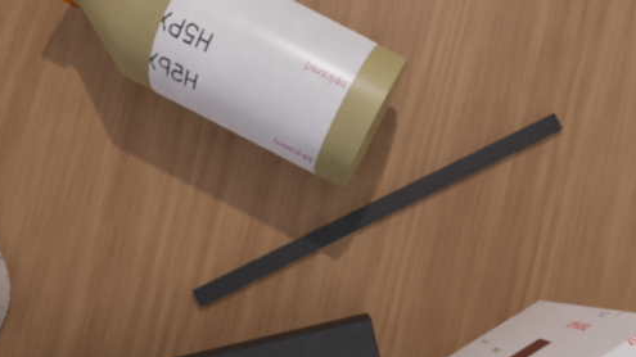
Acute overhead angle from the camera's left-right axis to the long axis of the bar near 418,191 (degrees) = 26
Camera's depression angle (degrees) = 82
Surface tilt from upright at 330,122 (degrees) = 65
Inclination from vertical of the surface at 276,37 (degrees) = 77
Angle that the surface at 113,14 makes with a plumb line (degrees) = 48
